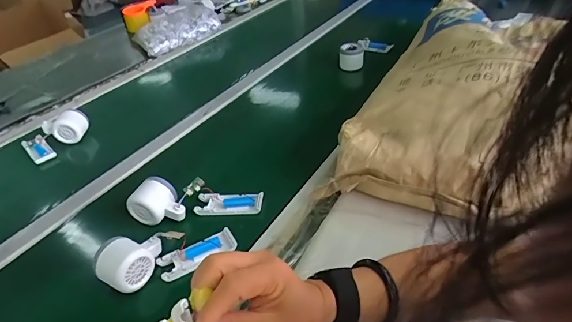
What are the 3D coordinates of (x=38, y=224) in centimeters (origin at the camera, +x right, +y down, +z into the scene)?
(-39.6, 10.1, 60.6)

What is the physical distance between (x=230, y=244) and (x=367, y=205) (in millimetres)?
202

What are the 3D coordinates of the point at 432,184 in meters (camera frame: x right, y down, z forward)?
(0.185, 0.030, 0.480)

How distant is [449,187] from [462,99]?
12.5 cm

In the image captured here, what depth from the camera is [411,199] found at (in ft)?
1.710

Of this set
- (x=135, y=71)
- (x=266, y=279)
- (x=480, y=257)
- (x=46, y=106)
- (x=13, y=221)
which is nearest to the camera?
(x=266, y=279)

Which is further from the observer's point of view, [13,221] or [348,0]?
[348,0]

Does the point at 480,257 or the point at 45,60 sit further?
the point at 45,60

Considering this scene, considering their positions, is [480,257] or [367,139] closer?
[480,257]

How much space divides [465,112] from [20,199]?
30.80 inches

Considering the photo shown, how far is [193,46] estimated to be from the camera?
1181mm

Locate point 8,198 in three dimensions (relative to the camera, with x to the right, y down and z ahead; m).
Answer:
(-0.518, 0.069, 0.706)

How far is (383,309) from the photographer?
369 millimetres

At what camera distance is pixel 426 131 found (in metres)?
0.500

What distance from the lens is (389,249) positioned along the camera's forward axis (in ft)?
1.645

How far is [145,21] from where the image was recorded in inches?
51.22

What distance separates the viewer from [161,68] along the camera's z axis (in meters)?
1.161

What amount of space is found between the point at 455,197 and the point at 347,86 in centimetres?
56.7

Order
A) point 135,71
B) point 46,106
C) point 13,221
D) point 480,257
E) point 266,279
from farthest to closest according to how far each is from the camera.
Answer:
point 135,71 > point 46,106 > point 13,221 > point 480,257 > point 266,279

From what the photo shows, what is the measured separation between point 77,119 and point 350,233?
0.619m

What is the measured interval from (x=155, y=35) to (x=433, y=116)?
36.15 inches

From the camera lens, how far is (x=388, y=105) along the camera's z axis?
1.793ft

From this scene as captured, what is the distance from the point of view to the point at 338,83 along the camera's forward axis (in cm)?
98.0
